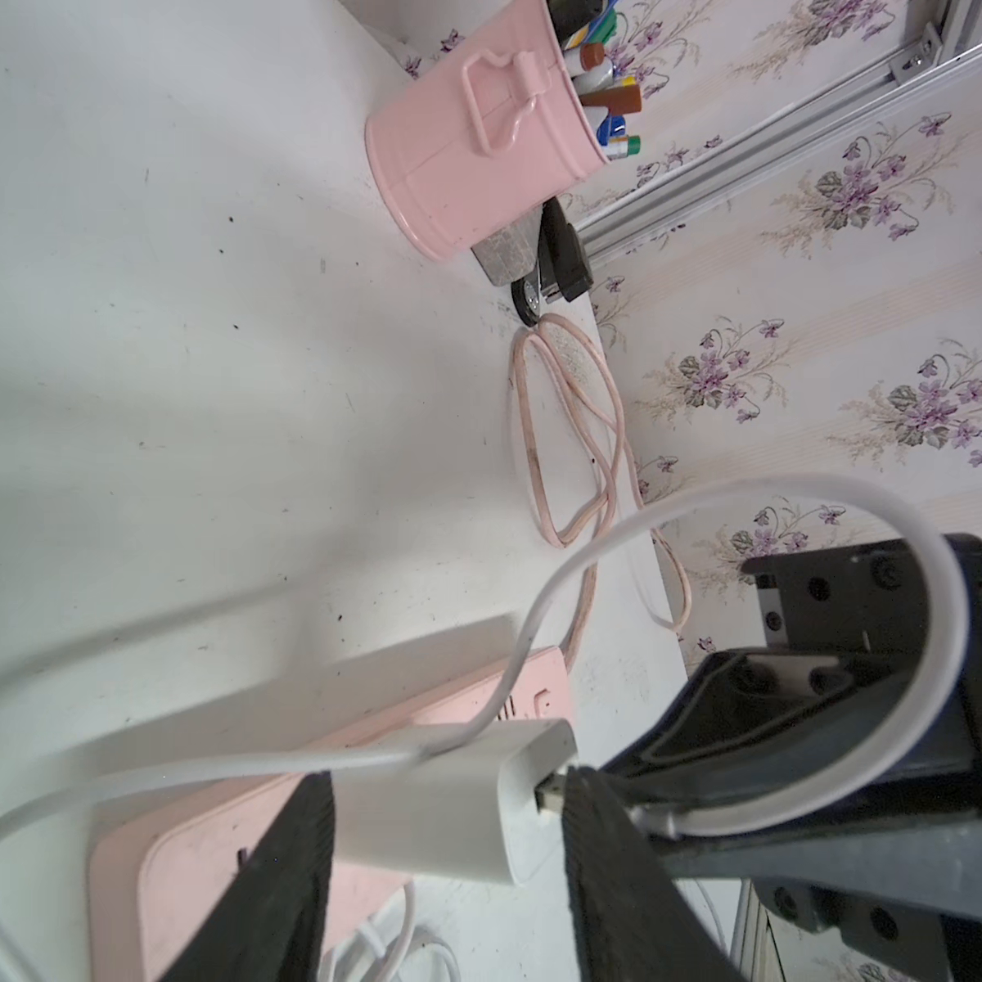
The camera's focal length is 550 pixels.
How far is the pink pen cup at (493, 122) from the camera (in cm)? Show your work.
Actual span ≈ 11.4 cm
Edges: (379, 192), (569, 77)
Span in pixels = sqrt((569 - 379)^2 + (192 - 77)^2) = 222 px
Distance = focal length * actual span / span in pixels = 550 * 11.4 / 222 = 28.2 cm
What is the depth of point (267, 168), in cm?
24.2
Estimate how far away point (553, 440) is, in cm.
45.5
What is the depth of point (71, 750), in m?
0.132
